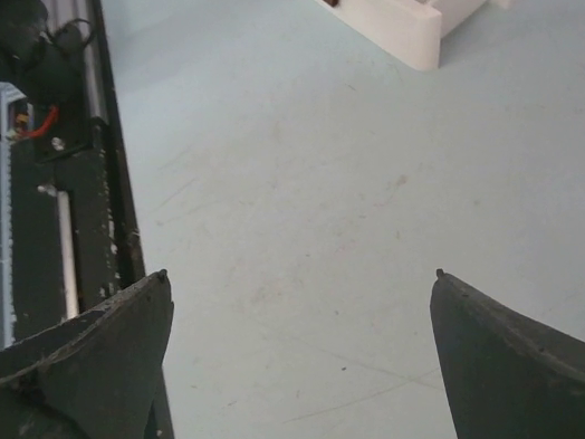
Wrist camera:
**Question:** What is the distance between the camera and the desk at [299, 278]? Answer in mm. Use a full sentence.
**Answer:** As far as I can tell, the desk at [299, 278] is 443 mm from the camera.

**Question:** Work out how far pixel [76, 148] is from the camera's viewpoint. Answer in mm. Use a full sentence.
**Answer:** As far as I can tell, pixel [76, 148] is 554 mm from the camera.

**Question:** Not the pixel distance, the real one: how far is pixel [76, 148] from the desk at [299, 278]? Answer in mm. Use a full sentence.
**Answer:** The direct distance between pixel [76, 148] and the desk at [299, 278] works out to 307 mm.

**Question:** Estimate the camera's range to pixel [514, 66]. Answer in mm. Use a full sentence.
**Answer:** The camera sees pixel [514, 66] at a depth of 479 mm.

